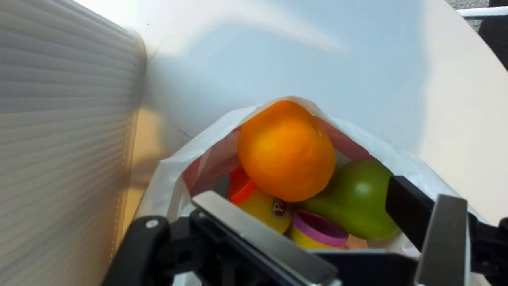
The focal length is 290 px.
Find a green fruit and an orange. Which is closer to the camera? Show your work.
Green fruit: pixel (350, 201), depth ≈ 22.1 cm
Orange: pixel (286, 152), depth ≈ 18.6 cm
Depths: 18.6 < 22.1
Closer: orange
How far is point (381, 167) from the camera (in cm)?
22.3
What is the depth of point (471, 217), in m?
0.115
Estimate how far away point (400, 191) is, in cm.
15.0
